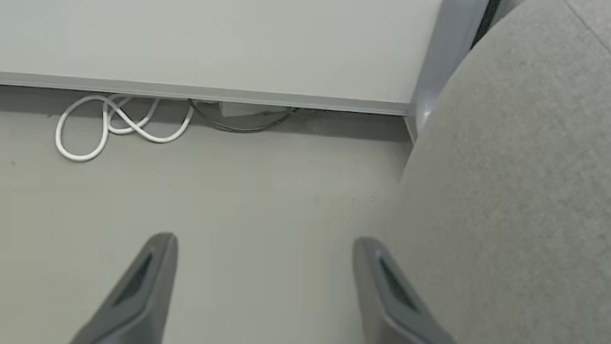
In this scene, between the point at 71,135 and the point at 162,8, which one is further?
the point at 71,135

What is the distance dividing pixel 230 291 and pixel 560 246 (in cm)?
36.4

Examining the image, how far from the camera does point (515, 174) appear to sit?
214mm

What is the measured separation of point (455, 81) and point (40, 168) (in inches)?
20.92

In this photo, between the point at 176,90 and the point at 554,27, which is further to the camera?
the point at 176,90

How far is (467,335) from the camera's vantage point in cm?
21.5

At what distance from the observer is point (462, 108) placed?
29.6 cm

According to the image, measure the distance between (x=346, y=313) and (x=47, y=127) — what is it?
518mm

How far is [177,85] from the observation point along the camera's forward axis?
62.2 centimetres

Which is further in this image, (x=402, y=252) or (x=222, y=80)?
(x=222, y=80)

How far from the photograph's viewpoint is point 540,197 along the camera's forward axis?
193 mm

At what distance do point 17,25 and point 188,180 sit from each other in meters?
0.296

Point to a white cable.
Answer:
(107, 126)

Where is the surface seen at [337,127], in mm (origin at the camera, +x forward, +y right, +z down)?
(725, 49, -69)

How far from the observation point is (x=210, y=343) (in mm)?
422

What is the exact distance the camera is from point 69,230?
0.506m

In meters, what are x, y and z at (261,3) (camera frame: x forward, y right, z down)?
(0.554, -0.056, -0.201)

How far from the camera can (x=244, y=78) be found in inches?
24.25
